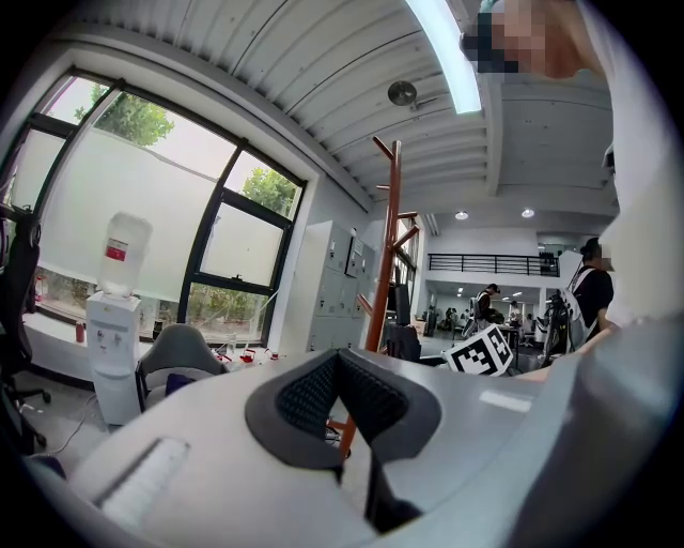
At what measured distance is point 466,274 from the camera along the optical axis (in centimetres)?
543.4

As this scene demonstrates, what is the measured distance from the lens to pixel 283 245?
6.195ft

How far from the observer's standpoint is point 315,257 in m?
1.528

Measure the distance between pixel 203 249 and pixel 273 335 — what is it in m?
1.165

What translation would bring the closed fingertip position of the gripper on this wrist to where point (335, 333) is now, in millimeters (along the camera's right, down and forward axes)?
(-64, 586, 1501)

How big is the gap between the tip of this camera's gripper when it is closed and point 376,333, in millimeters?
291

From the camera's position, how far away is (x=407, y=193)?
242.0cm

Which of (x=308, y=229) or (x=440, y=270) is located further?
(x=440, y=270)

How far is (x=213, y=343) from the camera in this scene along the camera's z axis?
1293mm

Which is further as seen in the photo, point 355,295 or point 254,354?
point 355,295

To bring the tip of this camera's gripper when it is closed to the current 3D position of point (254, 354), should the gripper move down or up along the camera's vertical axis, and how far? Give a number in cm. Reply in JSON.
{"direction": "down", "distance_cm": 71.1}

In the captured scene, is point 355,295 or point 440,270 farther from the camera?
point 440,270

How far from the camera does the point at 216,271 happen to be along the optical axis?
4.483ft

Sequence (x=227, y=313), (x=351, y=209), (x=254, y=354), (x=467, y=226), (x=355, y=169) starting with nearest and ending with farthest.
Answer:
1. (x=254, y=354)
2. (x=227, y=313)
3. (x=355, y=169)
4. (x=351, y=209)
5. (x=467, y=226)

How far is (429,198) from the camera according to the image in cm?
217.3

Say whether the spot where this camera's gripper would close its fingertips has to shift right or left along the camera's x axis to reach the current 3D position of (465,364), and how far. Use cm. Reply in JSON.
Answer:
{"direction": "right", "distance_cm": 16.7}

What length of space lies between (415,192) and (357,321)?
220.7cm

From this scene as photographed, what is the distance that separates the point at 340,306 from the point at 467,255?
650.2cm

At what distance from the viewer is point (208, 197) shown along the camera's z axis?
123.4 centimetres

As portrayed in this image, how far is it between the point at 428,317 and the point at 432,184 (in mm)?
4953

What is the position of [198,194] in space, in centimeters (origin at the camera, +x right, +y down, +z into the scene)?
(-135.4, -74.0, 115.0)

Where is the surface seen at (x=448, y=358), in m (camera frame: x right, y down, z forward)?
(0.159, 0.127, 0.195)

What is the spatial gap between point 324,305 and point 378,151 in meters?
1.946

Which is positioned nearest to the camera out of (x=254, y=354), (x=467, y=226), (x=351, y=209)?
(x=254, y=354)

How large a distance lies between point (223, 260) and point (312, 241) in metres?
0.932

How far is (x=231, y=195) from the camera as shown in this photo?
54.24 inches

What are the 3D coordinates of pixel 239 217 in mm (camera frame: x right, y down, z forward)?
(-1064, -573, 1500)
